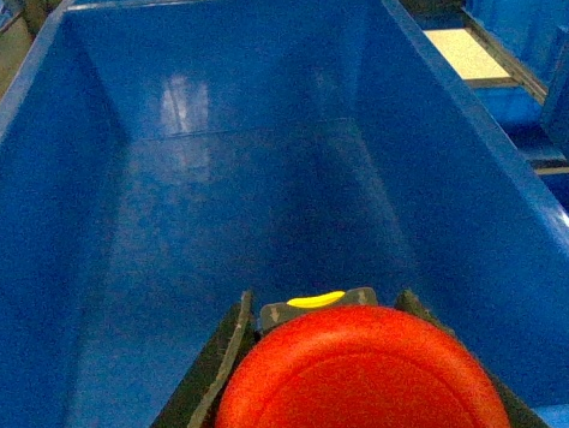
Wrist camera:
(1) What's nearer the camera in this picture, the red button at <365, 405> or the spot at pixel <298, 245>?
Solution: the red button at <365, 405>
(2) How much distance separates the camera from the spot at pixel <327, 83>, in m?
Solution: 0.597 m
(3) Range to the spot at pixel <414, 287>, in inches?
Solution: 17.5 in
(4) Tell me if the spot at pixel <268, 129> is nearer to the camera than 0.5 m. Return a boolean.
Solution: false
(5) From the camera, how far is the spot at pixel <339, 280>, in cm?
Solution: 45.6 cm
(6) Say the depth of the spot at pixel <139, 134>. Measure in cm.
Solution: 61.3 cm
